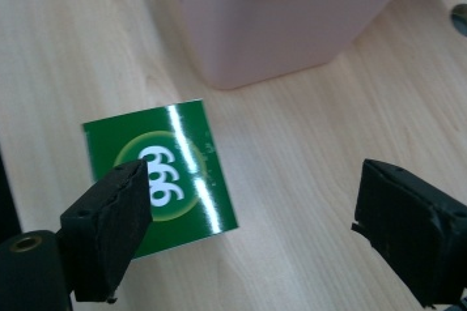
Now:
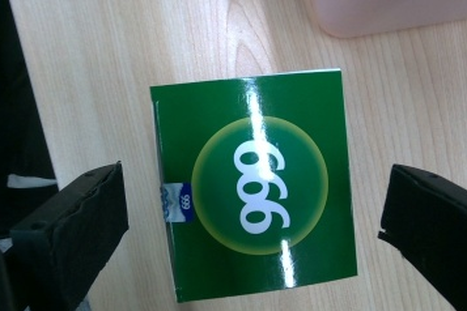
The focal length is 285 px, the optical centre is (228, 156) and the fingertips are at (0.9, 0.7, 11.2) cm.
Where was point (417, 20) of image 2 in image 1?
[277, 68]
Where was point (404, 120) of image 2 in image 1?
[286, 137]
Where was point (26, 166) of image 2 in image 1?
out of view
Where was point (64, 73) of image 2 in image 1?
[27, 140]
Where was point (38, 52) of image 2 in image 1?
[7, 128]
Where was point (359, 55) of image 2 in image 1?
[243, 99]
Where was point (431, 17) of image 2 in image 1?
[286, 65]
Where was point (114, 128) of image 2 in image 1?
[68, 174]
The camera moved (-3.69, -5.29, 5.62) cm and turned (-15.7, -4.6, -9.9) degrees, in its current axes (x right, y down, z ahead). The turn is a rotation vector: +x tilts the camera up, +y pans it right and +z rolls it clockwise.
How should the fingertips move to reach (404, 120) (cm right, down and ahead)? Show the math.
Match in image 1: (286, 137)
Lens distortion: small
Corrected for the turn = (286, 137) rotated by (15.7, 4.6, 9.9) degrees = (324, 68)
Parallax in x = 324 - 404 = -80 px
Pixels from centre = 324 - 228 = 96 px
Depth = (focal length * move right - pixels from centre * move ahead) / parallax = (285 * (-3.69) - 96 * 5.62) / (-80) = (-1051.65 - 539.52) / (-80) = -1591.17 / (-80) = 19.9 cm
Right of the camera = (x - centre x) * depth / focal length = (404 - 228) * 19.9 / 285 = 12.3 cm
Down from the camera = (y - centre y) * depth / focal length = (120 - 156) * 19.9 / 285 = -2.5 cm
From the fingertips = (right, down, depth) - fingertips = (12.3, -2.5, 19.9) - (0.9, 0.7, 11.2) = (11.4, -3.2, 8.7) cm
Between the fingers? no
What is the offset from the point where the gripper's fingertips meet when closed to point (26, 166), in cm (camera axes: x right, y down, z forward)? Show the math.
Match in image 1: out of view, so can't triangulate
Depth by eye ~ 27.8 cm
Right of the camera ~ -19.9 cm
Down from the camera ~ 1.0 cm
From the fingertips = (right, down, depth) - fingertips = (-19.9, 1.0, 27.8) - (0.9, 0.7, 11.2) = (-20.8, 0.3, 16.6) cm
Between the fingers? no
